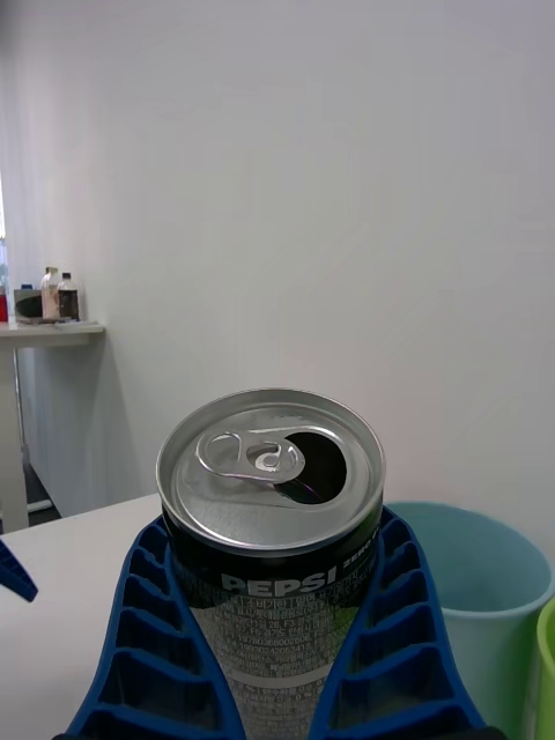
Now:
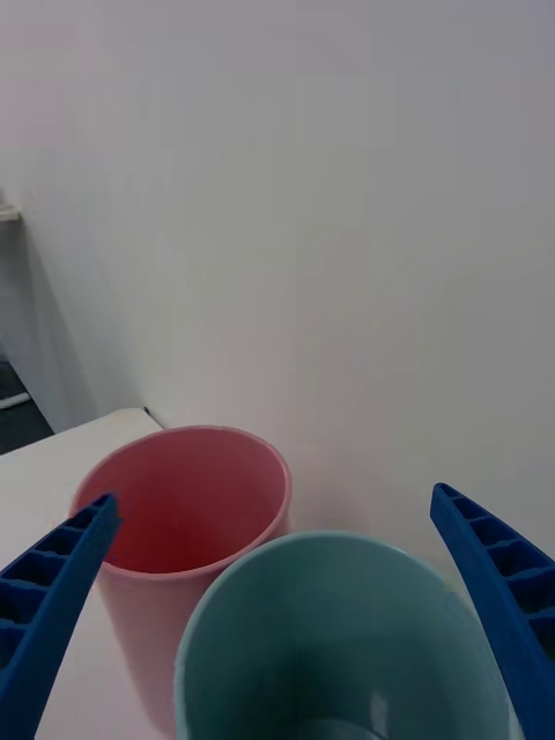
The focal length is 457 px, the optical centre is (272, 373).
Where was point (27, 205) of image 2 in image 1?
[115, 320]
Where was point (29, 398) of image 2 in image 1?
[51, 504]
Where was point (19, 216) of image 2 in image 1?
[103, 330]
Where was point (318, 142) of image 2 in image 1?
[393, 271]
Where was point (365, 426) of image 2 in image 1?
[423, 462]
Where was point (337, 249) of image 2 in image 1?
[403, 336]
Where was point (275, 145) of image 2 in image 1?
[361, 273]
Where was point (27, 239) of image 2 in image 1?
[105, 349]
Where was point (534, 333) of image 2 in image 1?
[539, 375]
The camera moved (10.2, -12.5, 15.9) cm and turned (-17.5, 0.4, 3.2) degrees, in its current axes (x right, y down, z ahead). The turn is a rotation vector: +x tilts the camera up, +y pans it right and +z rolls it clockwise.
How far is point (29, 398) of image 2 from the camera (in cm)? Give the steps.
Match in image 1: (51, 504)
Lens distortion: small
Corrected for the turn = (51, 504) rotated by (17.5, -0.4, -3.2) degrees = (60, 373)
Parallax in x = 60 - 29 = 31 px
Pixels from centre = 60 - 272 = -212 px
Depth = (focal length * move right - pixels from centre * move ahead) / parallax = (457 * 10.2 - (-212) * 15.9) / 31 = (4661.4 - (-3370.8)) / 31 = 8032.2 / 31 = 259.1 cm
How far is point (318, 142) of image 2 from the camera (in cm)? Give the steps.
Match in image 1: (393, 271)
Lens distortion: small
Corrected for the turn = (393, 271) rotated by (17.5, -0.4, -3.2) degrees = (394, 101)
Parallax in x = 394 - 318 = 76 px
Pixels from centre = 394 - 272 = 122 px
Depth = (focal length * move right - pixels from centre * move ahead) / parallax = (457 * 10.2 - 122 * 15.9) / 76 = (4661.4 - 1939.8) / 76 = 2721.6 / 76 = 35.8 cm
